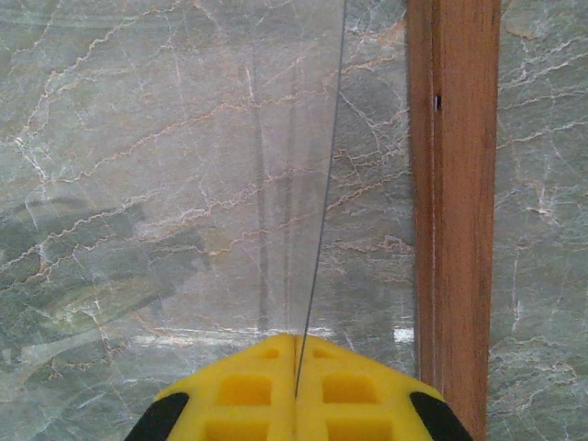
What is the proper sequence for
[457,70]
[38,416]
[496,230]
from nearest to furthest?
[457,70], [496,230], [38,416]

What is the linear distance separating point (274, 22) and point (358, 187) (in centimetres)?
6.0

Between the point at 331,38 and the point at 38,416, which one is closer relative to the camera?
the point at 331,38

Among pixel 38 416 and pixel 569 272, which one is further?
pixel 38 416

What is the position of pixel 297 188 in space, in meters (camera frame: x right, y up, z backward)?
(0.000, 0.010, -0.128)

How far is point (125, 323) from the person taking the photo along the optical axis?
0.154 m

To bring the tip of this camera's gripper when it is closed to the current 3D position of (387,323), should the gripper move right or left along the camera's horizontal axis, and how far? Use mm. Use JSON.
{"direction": "right", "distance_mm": 34}

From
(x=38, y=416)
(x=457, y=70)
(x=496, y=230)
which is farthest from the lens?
(x=38, y=416)

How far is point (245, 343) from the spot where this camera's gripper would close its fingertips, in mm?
62

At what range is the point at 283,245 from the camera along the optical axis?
0.134m

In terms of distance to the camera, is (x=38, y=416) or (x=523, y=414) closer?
(x=523, y=414)

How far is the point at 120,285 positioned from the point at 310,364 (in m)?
0.107

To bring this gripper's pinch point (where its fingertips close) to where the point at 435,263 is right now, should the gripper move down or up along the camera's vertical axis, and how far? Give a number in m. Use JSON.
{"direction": "up", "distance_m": 0.020}

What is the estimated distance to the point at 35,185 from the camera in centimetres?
14.1

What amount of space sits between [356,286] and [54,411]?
0.162 meters

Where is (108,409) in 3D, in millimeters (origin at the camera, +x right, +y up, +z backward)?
(-90, -91, -170)

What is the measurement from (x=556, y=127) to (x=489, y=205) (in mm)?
32

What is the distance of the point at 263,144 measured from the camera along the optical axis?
12.5 centimetres

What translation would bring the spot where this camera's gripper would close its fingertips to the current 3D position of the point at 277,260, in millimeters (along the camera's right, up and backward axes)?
(-8, 19, -43)

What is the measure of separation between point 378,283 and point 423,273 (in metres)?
0.017

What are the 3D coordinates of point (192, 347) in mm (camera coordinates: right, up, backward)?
(-45, -56, -153)

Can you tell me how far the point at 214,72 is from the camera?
0.120 metres

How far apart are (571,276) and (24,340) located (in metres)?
0.228

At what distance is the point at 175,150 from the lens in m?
0.130

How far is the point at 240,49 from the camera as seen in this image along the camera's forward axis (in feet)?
0.384

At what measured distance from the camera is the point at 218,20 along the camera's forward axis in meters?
0.116

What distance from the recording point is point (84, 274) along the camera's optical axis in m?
0.150
